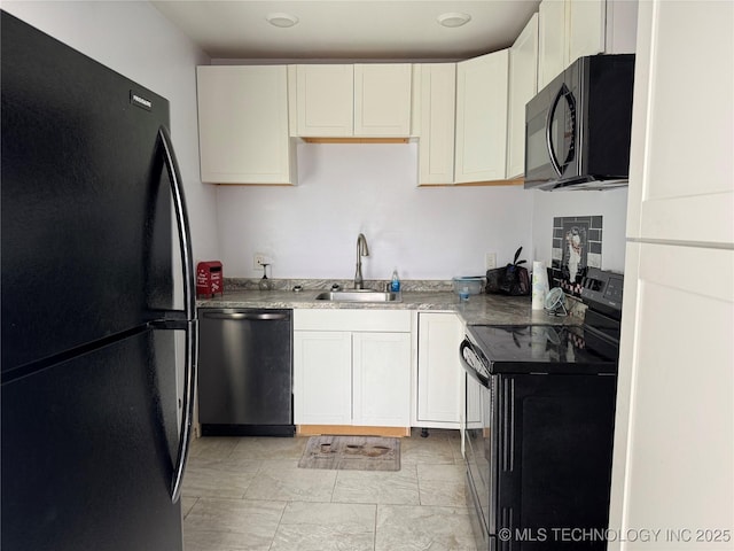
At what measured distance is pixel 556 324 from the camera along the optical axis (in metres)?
2.25

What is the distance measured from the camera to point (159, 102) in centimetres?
118

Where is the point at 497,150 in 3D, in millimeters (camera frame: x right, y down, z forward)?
(734, -701, 2824)

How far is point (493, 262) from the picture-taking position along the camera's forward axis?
3389 millimetres

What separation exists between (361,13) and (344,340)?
177 centimetres

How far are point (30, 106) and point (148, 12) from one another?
2.07 meters

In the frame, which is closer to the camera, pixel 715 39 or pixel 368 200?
pixel 715 39

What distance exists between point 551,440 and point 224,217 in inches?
102

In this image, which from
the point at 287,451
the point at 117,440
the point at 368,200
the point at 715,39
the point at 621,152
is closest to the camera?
the point at 715,39

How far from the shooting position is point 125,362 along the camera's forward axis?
41.0 inches

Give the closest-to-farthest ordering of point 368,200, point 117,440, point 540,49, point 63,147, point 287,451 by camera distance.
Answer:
point 63,147
point 117,440
point 540,49
point 287,451
point 368,200

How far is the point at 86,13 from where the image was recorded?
6.56 ft

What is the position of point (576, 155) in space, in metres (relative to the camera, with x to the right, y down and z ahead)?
(0.66, -0.38, 1.58)

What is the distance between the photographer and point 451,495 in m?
2.42

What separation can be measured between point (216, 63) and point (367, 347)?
214cm

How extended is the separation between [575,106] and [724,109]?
3.26 ft

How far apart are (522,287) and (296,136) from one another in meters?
1.69

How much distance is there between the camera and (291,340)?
2947mm

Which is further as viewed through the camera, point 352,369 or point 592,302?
point 352,369

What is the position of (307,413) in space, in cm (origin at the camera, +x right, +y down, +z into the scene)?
(-35, 83, 301)

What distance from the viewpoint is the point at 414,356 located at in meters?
2.95

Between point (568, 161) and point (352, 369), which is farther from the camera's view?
point (352, 369)

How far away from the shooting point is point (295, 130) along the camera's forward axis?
3061mm
